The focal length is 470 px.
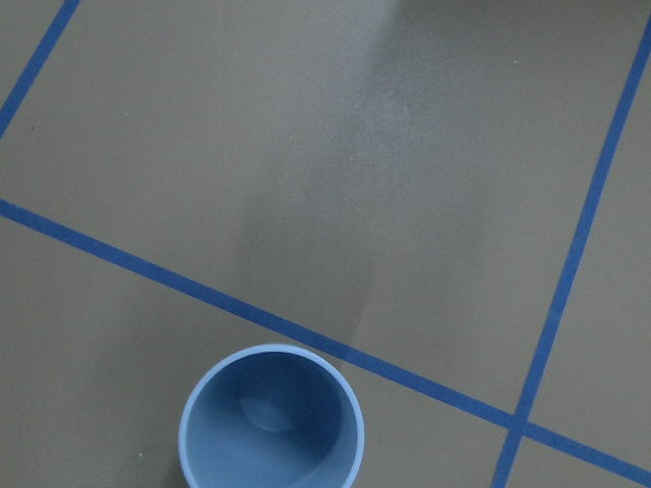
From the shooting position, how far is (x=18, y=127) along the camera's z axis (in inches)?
12.42

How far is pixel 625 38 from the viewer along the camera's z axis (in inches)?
14.19

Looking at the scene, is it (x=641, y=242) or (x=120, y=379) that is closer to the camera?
(x=120, y=379)

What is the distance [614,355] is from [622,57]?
8.84 inches

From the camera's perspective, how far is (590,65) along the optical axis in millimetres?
355

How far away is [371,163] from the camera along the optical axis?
1.089 feet

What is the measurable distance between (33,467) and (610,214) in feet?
1.394

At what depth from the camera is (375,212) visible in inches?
12.90

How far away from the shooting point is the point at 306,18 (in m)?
0.342

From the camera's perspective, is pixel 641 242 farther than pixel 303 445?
Yes

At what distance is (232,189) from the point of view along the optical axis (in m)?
0.322

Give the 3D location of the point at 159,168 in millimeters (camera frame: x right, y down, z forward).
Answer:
(-113, -51, 320)

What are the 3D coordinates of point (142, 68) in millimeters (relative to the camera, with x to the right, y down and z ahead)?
(-128, -122, 328)

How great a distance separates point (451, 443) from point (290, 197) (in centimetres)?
19.8

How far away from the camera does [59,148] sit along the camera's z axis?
0.316 m

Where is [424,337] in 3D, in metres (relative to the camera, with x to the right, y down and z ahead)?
(0.067, 0.065, 0.320)

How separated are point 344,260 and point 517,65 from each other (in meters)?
0.197

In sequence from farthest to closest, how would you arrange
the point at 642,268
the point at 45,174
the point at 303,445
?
the point at 642,268
the point at 45,174
the point at 303,445

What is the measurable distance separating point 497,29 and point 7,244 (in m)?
0.377

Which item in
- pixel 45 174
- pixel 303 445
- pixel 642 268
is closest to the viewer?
pixel 303 445

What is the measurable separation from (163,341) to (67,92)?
0.183m

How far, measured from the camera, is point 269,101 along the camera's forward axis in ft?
1.088

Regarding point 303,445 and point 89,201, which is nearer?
point 303,445
